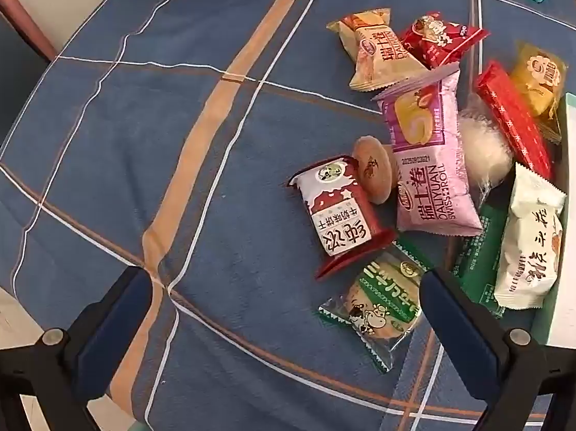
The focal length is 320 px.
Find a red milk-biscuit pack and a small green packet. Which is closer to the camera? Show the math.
Red milk-biscuit pack: at (350, 230), depth ≈ 19.9 cm
Small green packet: at (381, 305), depth ≈ 17.8 cm
Comparison: 17.8 < 19.9
Closer: small green packet
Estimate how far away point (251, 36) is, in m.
0.324
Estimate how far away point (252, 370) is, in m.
0.190
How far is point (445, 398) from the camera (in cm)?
15.3
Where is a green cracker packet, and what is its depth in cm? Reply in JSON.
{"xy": [475, 267], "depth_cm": 16.9}
